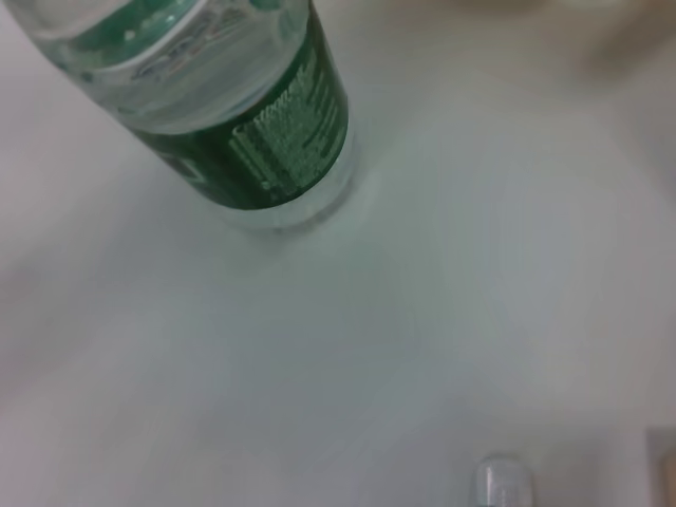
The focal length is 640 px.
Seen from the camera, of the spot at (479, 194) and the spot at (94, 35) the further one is the spot at (479, 194).
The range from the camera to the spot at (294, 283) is 8.6 in.
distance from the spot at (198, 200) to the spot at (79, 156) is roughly 2.1 in
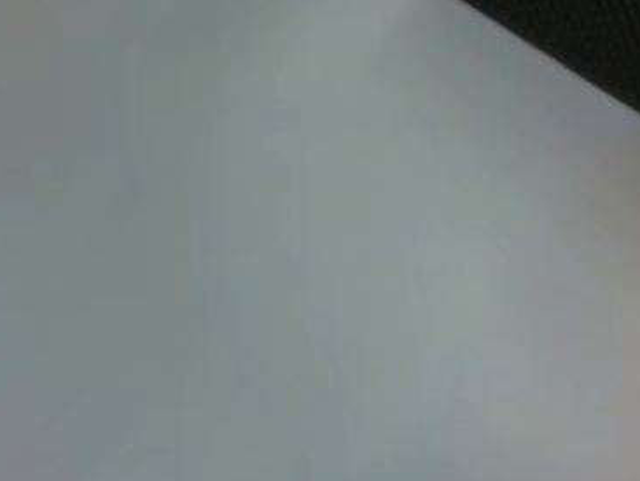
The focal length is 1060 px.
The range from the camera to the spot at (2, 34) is 9.1 in.
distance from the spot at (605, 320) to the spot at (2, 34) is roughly 5.5 in
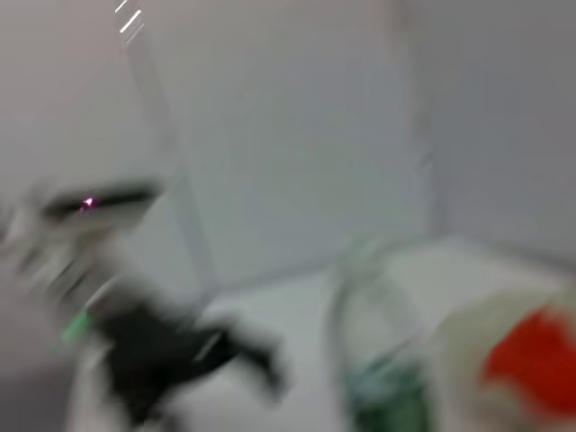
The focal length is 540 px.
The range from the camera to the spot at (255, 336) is 24.6 in.
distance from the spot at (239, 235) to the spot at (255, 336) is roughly 9.5 in
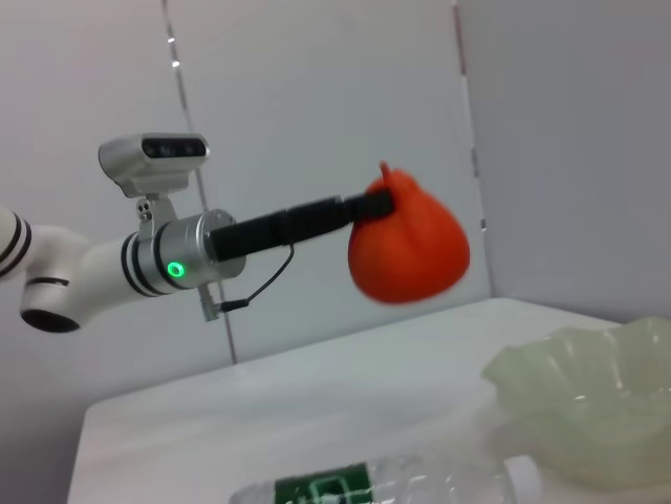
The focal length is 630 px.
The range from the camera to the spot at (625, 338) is 21.7 in.
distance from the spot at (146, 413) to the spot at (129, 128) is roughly 13.3 in
